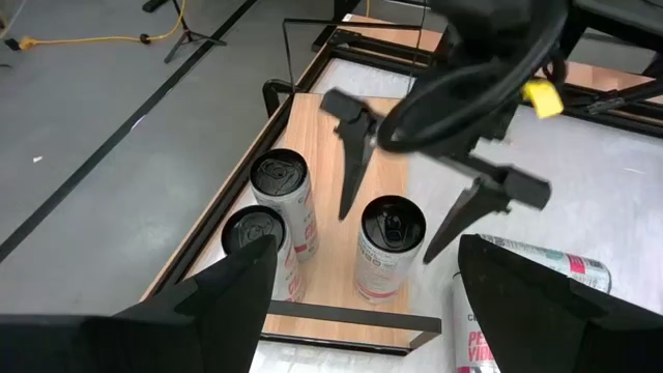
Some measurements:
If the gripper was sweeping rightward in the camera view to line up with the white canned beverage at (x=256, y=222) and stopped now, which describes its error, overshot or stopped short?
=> overshot
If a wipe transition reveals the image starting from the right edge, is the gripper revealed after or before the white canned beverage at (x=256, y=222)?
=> before
